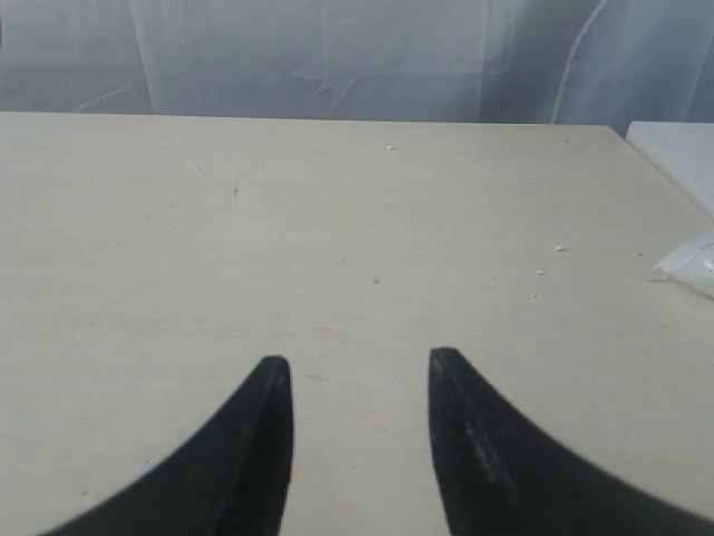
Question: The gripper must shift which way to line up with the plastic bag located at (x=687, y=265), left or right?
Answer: Right

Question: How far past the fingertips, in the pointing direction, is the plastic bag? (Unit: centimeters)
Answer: About 24.0cm

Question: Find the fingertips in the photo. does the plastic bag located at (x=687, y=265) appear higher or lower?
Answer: Higher

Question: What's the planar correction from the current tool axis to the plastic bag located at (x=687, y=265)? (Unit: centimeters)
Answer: Right: 22.4cm / down: 7.0cm

